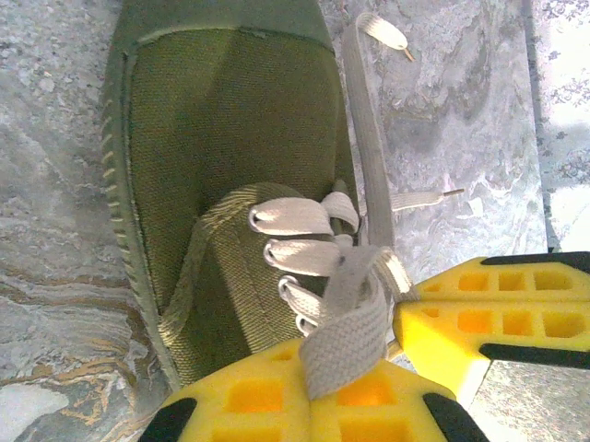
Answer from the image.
Pixel <359, 39> appears at a camera distance of 22.2 centimeters.
From where the picture was taken, pixel <169, 93> is about 10.5 centimeters away.
Pixel <536, 407> lies at roughly 10.0 centimeters from the camera.
Going straight from pixel <170, 304> to pixel <33, 389> covers 5.5 centimeters.
